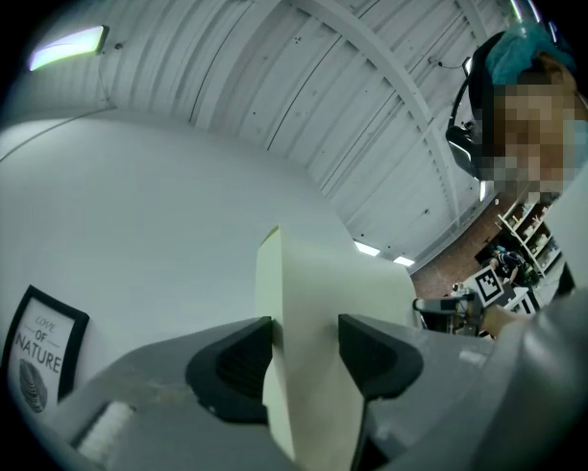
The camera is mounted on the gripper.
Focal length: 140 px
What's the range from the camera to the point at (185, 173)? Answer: 17.2 inches
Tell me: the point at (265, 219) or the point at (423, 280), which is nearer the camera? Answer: The point at (265, 219)
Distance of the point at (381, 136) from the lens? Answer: 51.1 inches
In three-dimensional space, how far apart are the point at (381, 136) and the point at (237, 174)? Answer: 64.4 inches
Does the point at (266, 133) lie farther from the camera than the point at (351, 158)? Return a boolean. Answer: False
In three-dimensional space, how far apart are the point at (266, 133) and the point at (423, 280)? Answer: 223.5 inches
